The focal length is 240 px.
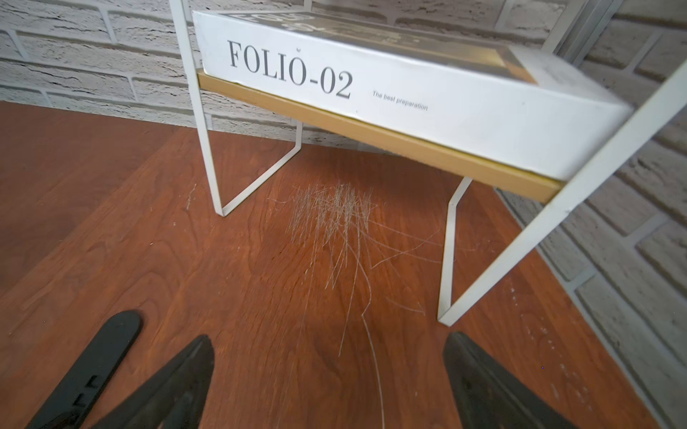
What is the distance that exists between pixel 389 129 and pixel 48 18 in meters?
0.614

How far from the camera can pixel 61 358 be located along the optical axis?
192 mm

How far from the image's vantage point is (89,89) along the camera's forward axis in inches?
18.46

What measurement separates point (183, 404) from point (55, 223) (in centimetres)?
34.9

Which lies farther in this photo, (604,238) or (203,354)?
(604,238)

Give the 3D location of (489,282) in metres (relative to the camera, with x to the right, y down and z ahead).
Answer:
(0.126, 0.054, 0.192)

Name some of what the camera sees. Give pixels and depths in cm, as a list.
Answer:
- rack [372, 136]: 17.6 cm

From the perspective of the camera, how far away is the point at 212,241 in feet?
0.949

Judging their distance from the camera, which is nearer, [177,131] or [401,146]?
[401,146]

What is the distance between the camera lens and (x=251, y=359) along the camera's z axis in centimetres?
20.6

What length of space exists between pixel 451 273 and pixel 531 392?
0.813 ft

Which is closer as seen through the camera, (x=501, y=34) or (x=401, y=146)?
(x=401, y=146)

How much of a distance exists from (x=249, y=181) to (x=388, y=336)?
11.00 inches

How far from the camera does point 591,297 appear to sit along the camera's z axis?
32.4cm

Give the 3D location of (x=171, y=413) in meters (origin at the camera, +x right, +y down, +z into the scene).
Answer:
(-0.048, 0.057, 0.073)

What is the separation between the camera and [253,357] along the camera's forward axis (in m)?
0.207

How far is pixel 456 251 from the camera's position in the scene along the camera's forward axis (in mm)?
322

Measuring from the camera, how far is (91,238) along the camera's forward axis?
274 mm
